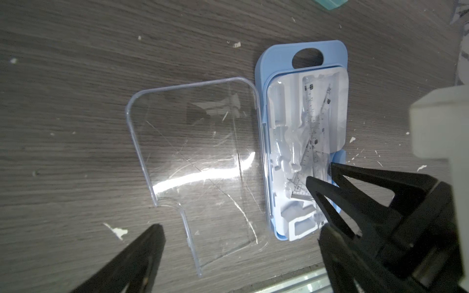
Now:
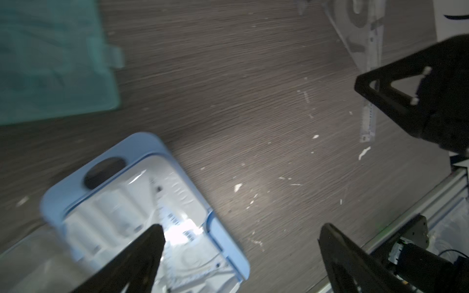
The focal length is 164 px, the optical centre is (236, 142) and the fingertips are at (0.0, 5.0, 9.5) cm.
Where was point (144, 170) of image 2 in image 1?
[330, 76]
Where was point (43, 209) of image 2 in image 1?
[259, 63]
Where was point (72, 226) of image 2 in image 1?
[270, 90]
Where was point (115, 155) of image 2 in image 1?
[320, 49]
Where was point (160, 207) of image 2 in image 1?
[321, 118]
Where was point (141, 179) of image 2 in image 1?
[324, 83]
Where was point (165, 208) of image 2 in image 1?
[323, 121]
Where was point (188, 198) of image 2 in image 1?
[337, 125]
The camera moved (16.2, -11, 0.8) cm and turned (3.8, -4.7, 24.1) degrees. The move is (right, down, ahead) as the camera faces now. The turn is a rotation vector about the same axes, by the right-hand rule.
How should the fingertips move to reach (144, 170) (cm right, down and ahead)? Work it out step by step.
Match in image 1: (330, 76)
Lens distortion: small
Corrected for the turn = (330, 76) rotated by (-3.8, 4.7, -24.1) degrees = (311, 50)
Shift in x = 311 - 144 = 167 px
Pixels from centre = 311 - 236 = 75 px
Depth = (focal length * move right - pixels from centre * move ahead) / shift = (164 * 16.2 - 75 * 0.8) / 167 = (2656.8 - 60) / 167 = 2596.8 / 167 = 15.5 cm
Right of the camera: about -8.7 cm
Down from the camera: about 2.5 cm
From the fingertips = (right, down, depth) - fingertips = (-8.7, 2.5, 15.5) - (0.0, 5.0, 9.5) = (-8.7, -2.5, 6.0) cm
Is that point where the fingertips would close? no
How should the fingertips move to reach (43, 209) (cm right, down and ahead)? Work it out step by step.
Match in image 1: (259, 63)
Lens distortion: small
Corrected for the turn = (259, 63) rotated by (-3.8, 4.7, -24.1) degrees = (240, 70)
Shift in x = 240 - 43 = 197 px
Pixels from centre = 240 - 236 = 4 px
Depth = (focal length * move right - pixels from centre * move ahead) / shift = (164 * 16.2 - 4 * 0.8) / 197 = (2656.8 - 3.2) / 197 = 2653.6 / 197 = 13.5 cm
Right of the camera: about -16.0 cm
Down from the camera: about 5.2 cm
From the fingertips = (right, down, depth) - fingertips = (-16.0, 5.2, 13.5) - (0.0, 5.0, 9.5) = (-16.0, 0.2, 4.0) cm
Is that point where the fingertips would close? no
